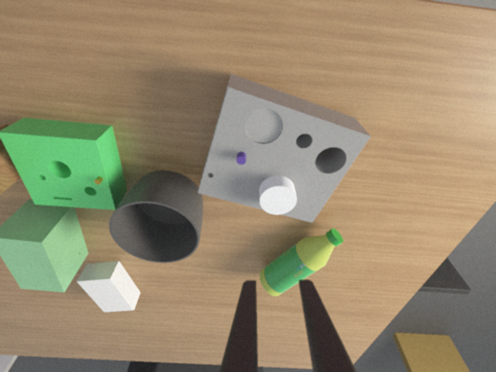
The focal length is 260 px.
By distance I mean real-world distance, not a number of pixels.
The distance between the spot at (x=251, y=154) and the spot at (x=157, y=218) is 0.242 m.
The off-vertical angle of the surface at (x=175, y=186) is 5 deg.
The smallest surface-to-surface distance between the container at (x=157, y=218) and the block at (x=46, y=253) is 0.110 m.
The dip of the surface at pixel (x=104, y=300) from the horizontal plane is 0 deg.
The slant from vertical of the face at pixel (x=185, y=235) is 5 deg.
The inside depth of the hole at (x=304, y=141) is 0.033 m.
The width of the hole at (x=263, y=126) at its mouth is 0.046 m.
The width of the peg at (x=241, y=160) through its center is 0.012 m.
